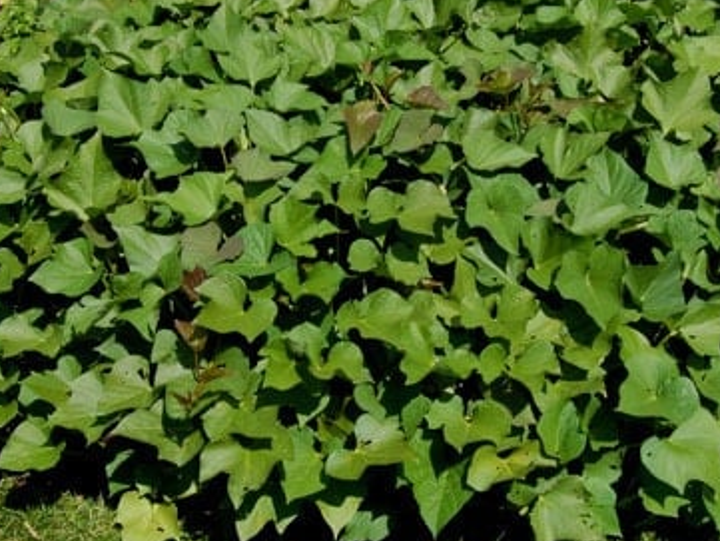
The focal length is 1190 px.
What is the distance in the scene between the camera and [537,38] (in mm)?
2900

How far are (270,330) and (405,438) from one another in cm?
34

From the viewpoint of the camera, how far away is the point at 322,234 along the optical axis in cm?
242

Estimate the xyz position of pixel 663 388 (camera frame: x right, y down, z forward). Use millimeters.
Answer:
(595, 231, 2317)

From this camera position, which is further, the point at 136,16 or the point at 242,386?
the point at 136,16

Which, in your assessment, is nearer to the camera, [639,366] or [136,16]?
[639,366]

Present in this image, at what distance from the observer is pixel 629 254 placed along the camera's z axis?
265 cm

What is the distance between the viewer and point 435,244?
2452 millimetres

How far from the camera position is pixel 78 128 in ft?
8.68

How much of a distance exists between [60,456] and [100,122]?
766 millimetres

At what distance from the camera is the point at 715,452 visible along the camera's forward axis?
7.58ft

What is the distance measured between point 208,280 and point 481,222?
1.84 feet

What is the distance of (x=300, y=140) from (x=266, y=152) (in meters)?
0.08

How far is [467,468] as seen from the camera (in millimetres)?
2382

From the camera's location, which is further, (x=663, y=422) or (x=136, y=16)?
(x=136, y=16)

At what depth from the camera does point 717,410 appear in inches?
97.1

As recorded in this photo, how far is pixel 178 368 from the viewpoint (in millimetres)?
2387

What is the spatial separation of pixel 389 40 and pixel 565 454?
3.48 feet

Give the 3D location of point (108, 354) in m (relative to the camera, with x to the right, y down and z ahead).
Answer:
(-0.52, 0.17, 2.51)

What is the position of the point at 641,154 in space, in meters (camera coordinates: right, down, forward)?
(0.64, -0.26, 2.66)

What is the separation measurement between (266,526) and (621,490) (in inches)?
31.6
